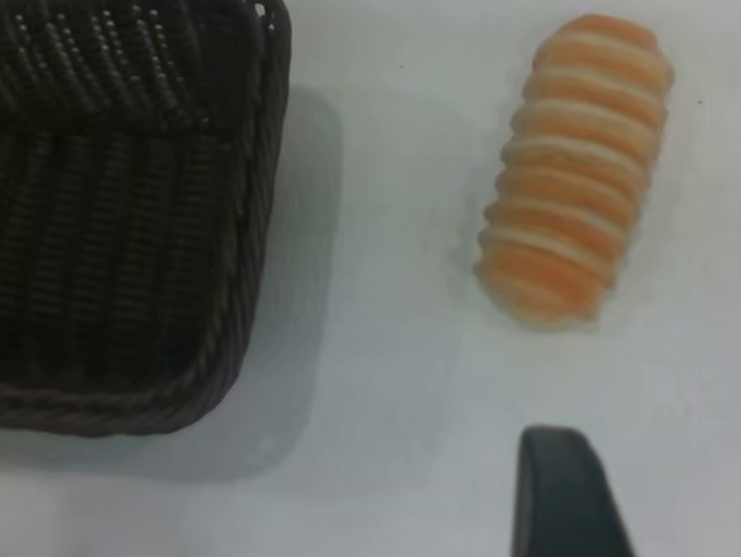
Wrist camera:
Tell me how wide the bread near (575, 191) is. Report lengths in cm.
6.2

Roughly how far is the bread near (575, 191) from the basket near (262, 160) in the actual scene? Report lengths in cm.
12.9

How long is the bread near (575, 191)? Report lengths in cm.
14.4

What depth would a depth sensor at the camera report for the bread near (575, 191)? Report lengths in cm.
40.9

